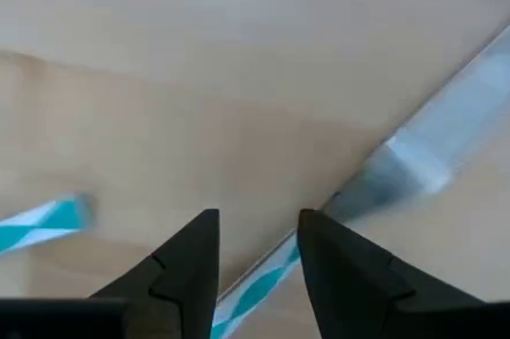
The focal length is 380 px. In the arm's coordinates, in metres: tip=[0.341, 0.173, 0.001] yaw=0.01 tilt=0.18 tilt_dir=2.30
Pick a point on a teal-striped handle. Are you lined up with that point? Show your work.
Teal-striped handle: pixel (257, 291)
Going straight down, the gripper lands at: (265, 213)
Offset right in the picture ≈ -0.001 m
Offset up in the picture ≈ -0.026 m
Picture right, in the arm's axes = (cos(yaw), sin(yaw)) = (cos(0.01), sin(0.01)) = (1.000, 0.010)
Picture up, in the arm's axes = (-sin(yaw), cos(yaw)) = (-0.010, 1.000)
Move = offset right · picture right + offset up · picture up = -0.001 · (1.000, 0.010) + (-0.026) · (-0.010, 1.000) = (-0.001, -0.026) m
New position = tip + move = (0.341, 0.173) + (-0.001, -0.026) = (0.340, 0.147) m
Distance to move = √((-0.001)² + (-0.026)²) = 0.026 m
Lined up (within 0.02 m)? 0.026 ≥ 0.02, so no
